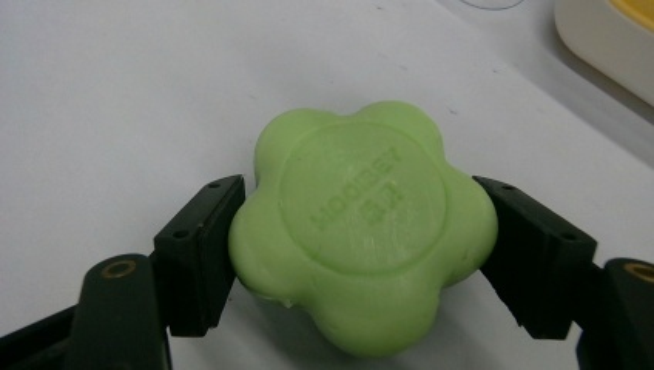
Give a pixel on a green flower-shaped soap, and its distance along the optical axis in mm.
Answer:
[363, 224], 66 mm
